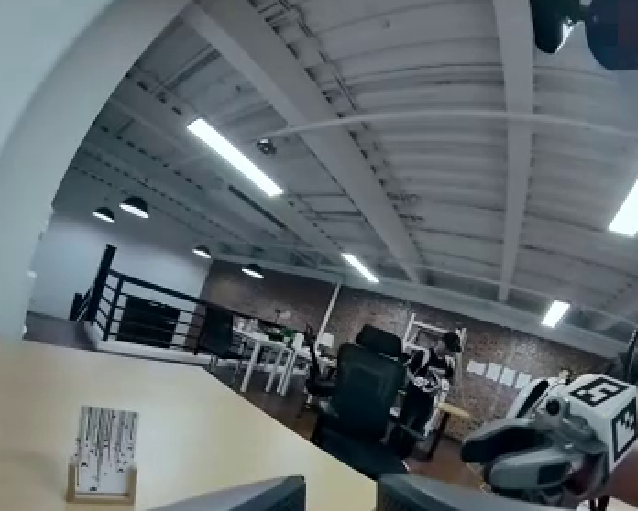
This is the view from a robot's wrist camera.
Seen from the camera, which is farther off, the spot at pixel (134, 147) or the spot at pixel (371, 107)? the spot at pixel (134, 147)
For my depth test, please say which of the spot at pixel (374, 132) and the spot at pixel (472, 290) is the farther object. the spot at pixel (472, 290)
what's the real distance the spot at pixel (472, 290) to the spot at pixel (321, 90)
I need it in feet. 11.7 feet
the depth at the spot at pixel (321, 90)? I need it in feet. 7.6 feet
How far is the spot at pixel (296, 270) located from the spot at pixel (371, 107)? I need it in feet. 9.1 feet
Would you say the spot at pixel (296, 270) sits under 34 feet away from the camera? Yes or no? yes
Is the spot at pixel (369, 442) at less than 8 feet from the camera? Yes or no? yes
